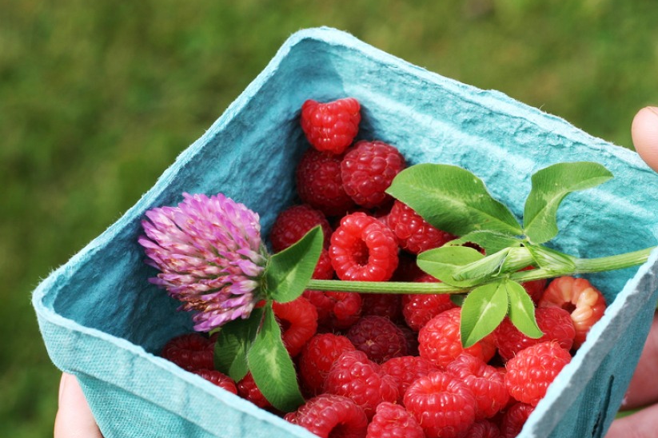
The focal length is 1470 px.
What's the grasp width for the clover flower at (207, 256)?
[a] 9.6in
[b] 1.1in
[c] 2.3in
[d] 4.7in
b
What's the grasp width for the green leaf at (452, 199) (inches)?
0.6in
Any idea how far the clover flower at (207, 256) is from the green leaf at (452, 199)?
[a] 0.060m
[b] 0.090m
a
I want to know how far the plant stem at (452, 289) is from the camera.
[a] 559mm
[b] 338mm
b
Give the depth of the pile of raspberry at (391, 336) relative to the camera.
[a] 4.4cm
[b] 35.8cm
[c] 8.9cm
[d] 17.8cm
b
